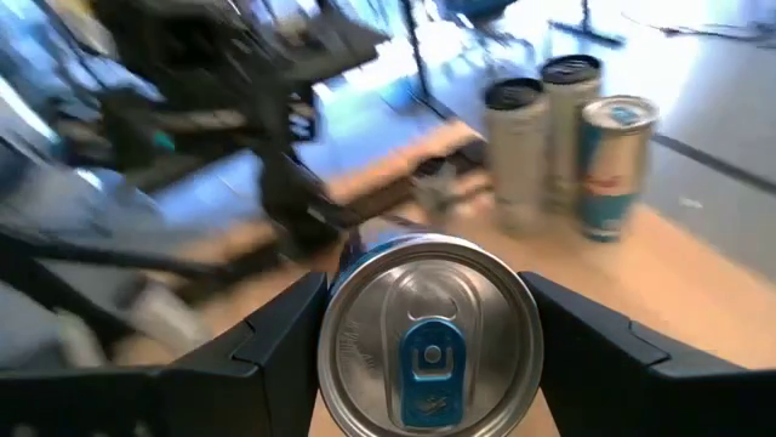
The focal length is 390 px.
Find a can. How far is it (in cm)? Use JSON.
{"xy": [432, 344], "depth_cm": 8.4}
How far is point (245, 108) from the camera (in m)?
0.311
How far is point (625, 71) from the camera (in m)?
2.484
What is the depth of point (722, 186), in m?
1.638
